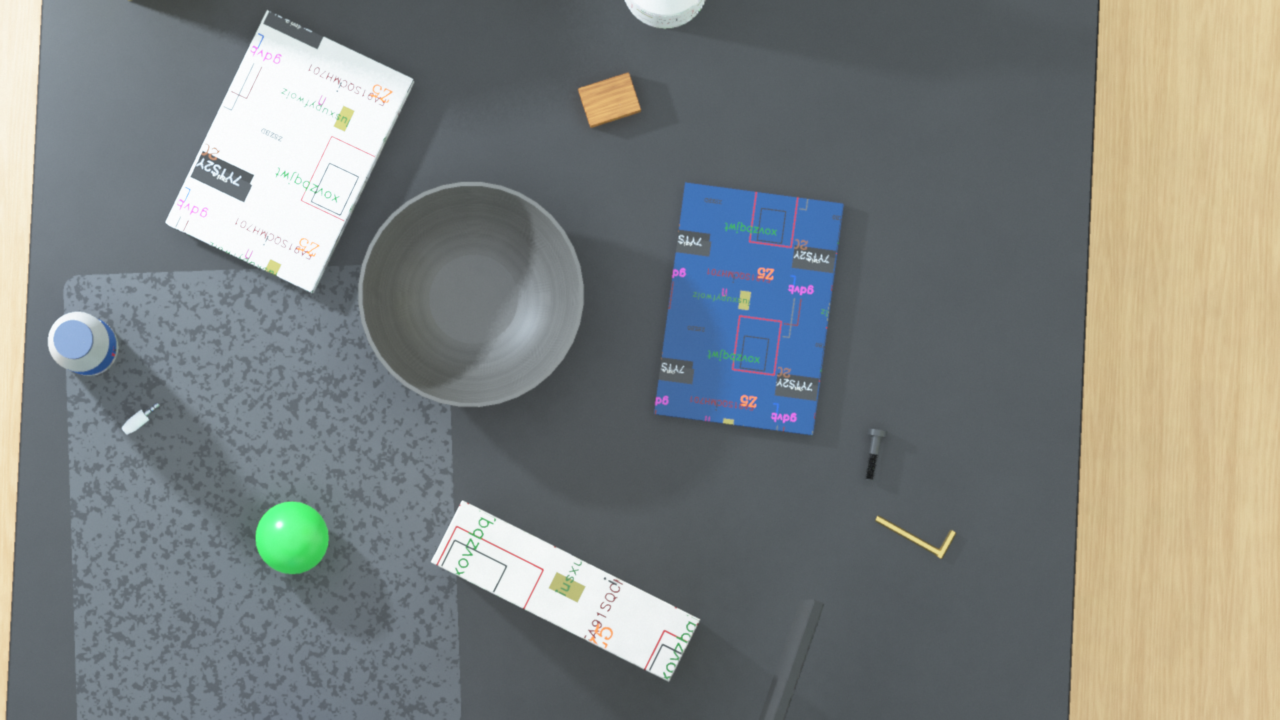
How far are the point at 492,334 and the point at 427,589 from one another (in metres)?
0.207

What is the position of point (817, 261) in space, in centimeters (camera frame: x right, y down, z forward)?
(14.0, -7.8, 459.5)

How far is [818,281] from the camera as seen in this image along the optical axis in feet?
15.075

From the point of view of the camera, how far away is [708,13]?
4.615 meters

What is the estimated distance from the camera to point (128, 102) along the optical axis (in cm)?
461.2

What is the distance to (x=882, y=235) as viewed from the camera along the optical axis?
15.117 feet

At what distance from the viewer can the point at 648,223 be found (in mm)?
4608

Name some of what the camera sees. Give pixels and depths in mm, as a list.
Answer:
- ball (292, 537): 4541 mm
- book (290, 151): 4584 mm

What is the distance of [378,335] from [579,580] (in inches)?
14.10

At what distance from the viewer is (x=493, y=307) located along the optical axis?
460.1 centimetres

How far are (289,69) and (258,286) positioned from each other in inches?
6.83

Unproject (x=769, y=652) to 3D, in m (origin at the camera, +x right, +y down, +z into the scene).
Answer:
(0.102, 0.230, 4.594)

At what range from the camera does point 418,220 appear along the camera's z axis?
4572mm

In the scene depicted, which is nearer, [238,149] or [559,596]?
[559,596]

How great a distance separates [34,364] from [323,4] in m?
0.365

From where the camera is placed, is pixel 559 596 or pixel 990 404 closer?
pixel 559 596

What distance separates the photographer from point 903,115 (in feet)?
15.130
